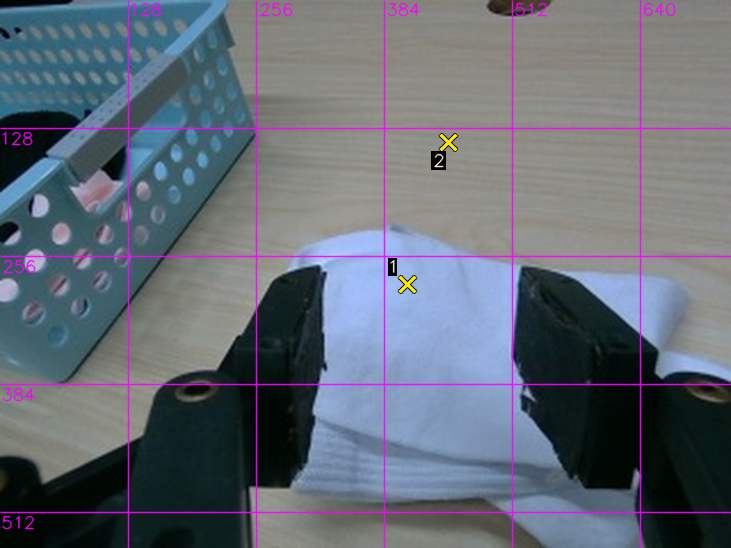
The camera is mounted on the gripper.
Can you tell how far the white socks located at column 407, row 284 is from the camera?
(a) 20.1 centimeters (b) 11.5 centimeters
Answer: a
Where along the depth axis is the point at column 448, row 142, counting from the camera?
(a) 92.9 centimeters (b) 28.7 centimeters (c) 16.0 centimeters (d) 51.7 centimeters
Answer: b
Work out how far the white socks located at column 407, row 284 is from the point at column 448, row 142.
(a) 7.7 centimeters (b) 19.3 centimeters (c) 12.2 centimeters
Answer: c
